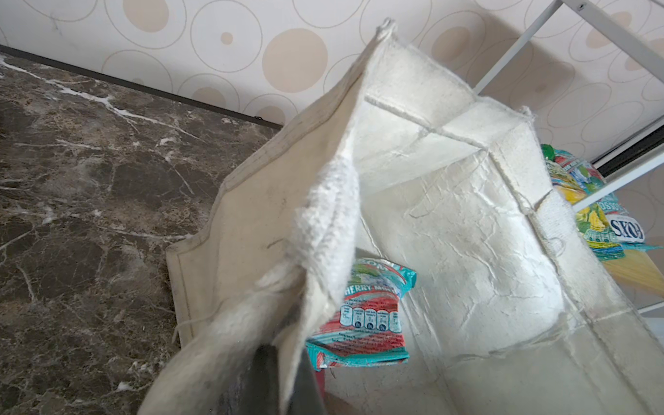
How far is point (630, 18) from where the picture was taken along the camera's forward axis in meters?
0.568

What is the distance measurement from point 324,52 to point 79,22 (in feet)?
1.155

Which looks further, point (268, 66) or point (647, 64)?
point (268, 66)

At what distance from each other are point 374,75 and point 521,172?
156 mm

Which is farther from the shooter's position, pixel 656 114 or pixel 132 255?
pixel 656 114

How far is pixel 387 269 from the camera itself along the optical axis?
0.296 metres

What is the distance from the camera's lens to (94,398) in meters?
0.247

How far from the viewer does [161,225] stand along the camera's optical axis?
0.347m

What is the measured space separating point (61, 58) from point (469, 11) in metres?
0.608

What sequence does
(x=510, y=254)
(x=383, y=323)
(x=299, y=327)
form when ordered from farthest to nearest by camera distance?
(x=510, y=254) → (x=383, y=323) → (x=299, y=327)

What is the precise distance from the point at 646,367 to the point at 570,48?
0.521 meters

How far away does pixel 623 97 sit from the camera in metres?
0.710

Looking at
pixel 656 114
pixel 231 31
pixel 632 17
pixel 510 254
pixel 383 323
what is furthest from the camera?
pixel 656 114

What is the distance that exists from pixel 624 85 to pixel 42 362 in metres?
0.949

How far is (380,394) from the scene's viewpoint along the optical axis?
13.22 inches

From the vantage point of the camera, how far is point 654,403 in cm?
24.6

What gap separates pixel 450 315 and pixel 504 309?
45 mm

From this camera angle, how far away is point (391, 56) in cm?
14.2

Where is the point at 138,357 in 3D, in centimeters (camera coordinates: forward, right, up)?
(27.8, -17.4, -12.5)

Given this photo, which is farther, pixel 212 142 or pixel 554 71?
pixel 554 71

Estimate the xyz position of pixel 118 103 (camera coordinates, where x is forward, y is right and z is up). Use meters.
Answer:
(0.396, -0.295, 0.133)

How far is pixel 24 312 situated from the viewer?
24.5 cm

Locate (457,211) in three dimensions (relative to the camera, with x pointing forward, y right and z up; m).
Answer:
(0.284, 0.098, -0.001)
